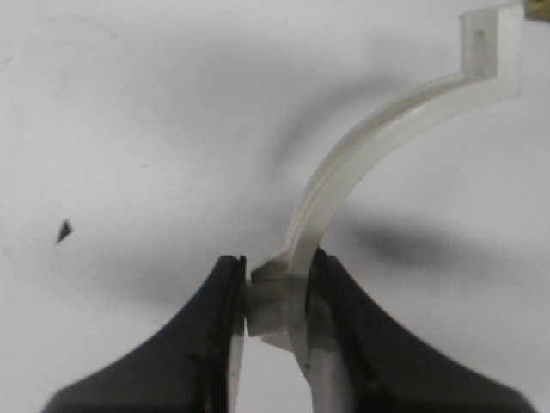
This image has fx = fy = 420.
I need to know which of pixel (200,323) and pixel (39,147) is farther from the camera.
Pixel (39,147).

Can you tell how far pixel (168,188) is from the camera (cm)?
Approx. 16.9 cm.

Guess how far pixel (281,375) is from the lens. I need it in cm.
Approx. 18.9 cm.

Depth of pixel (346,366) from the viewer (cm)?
Approx. 7.3 cm.

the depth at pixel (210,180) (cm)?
Approx. 17.0 cm.

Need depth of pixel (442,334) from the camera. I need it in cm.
Approx. 19.2 cm.

